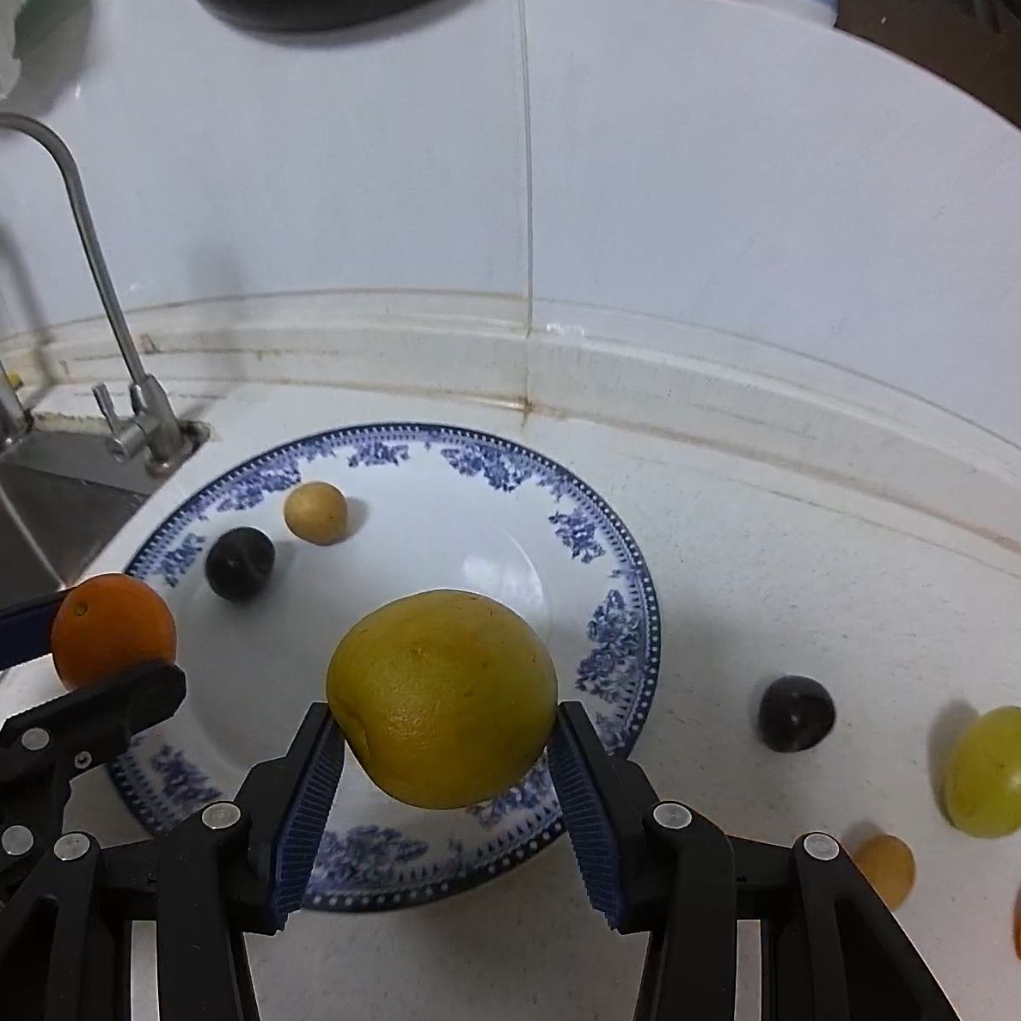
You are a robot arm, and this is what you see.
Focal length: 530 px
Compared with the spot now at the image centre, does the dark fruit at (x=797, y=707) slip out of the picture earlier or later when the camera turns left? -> earlier
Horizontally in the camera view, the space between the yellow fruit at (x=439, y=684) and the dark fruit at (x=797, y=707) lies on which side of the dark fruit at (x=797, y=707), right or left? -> left
